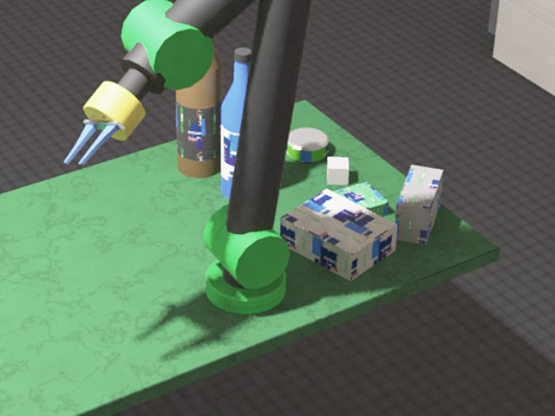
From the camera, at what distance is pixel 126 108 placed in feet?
7.36

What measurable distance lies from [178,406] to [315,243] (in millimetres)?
927

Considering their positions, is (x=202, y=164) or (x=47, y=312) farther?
(x=202, y=164)

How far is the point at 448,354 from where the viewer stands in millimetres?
3583

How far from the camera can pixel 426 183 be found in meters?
2.72

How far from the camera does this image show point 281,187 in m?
2.84

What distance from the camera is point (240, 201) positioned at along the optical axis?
95.73 inches

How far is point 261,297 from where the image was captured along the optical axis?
2.50 meters

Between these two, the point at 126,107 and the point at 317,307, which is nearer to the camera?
the point at 126,107

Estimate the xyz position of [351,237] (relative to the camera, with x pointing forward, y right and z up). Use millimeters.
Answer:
(2608, 131, -51)

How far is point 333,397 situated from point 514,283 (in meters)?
0.66

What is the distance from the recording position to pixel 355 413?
3.40 metres

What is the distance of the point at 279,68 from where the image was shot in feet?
7.56

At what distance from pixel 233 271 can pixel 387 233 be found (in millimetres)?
324

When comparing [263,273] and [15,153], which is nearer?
[263,273]

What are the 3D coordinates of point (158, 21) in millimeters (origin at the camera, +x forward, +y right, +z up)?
(2283, -184, 289)

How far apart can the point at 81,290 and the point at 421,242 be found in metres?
0.62
